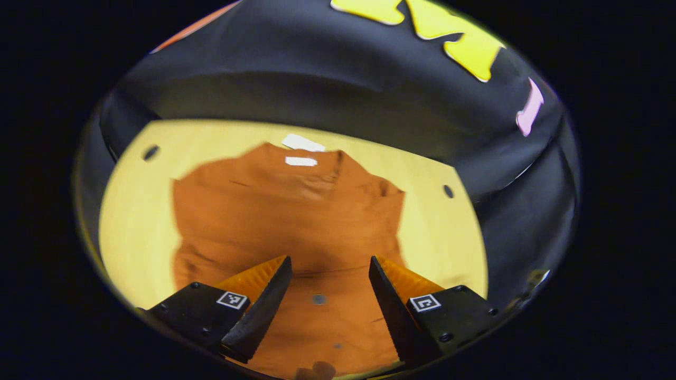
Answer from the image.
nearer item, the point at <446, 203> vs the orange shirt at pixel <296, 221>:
orange shirt at pixel <296, 221>
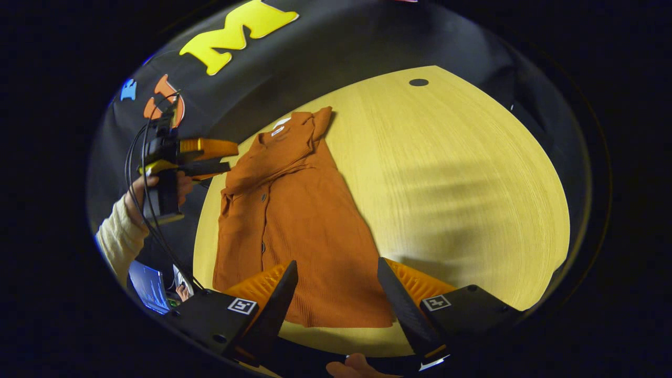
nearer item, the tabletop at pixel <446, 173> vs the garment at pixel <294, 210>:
tabletop
